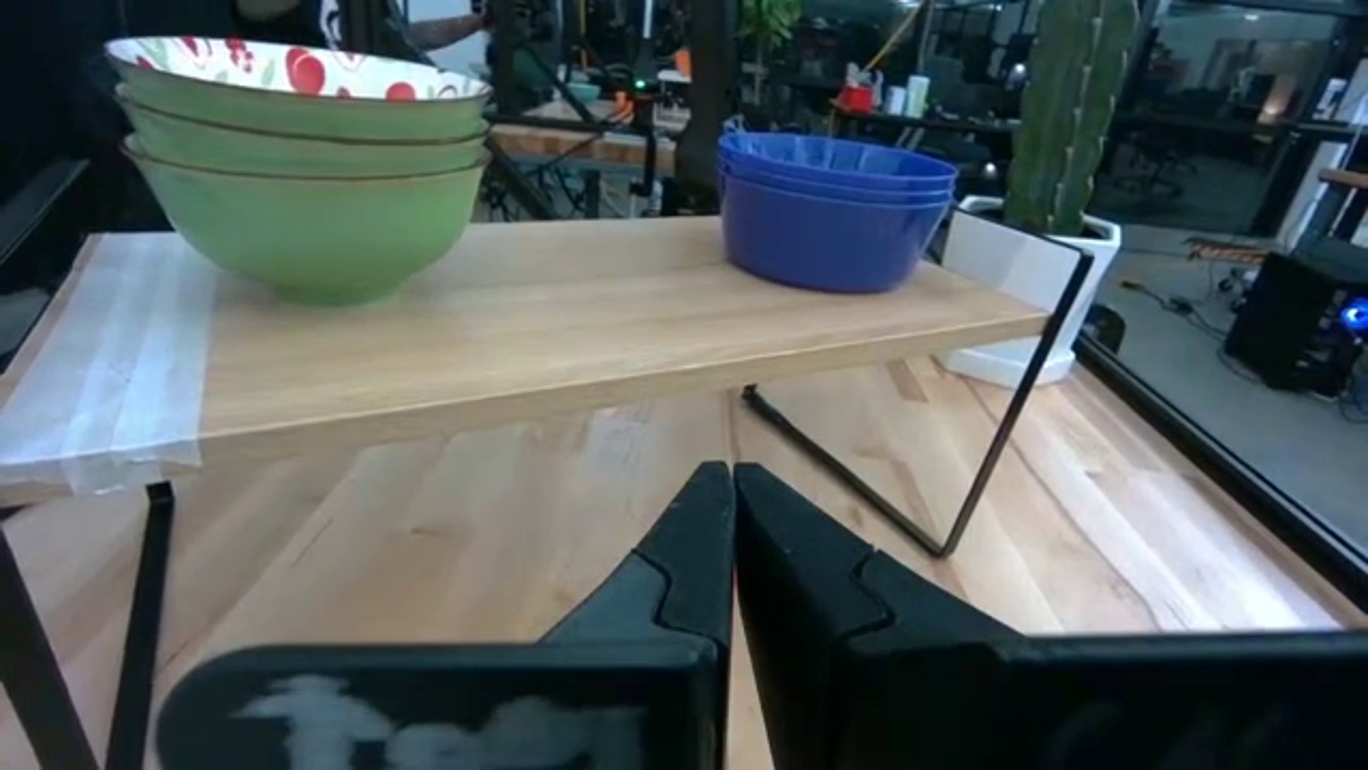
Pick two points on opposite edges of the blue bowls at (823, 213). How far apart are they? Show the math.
True size ≈ 10.1 cm
Opposite edges: (721, 202), (935, 226)
Apparent size = √((935 − 721)² + (226 − 202)²) = 215 px
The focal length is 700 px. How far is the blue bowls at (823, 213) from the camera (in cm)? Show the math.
Distance = focal length × true size ÷ apparent size = 700 × 10.1 ÷ 215 = 32.9 cm
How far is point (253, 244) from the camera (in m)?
0.222
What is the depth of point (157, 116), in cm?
20.5
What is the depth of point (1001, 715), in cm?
3.5
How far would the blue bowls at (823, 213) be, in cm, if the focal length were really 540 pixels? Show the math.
Distance = focal length × true size ÷ apparent size = 540 × 10.1 ÷ 215 = 25.4 cm
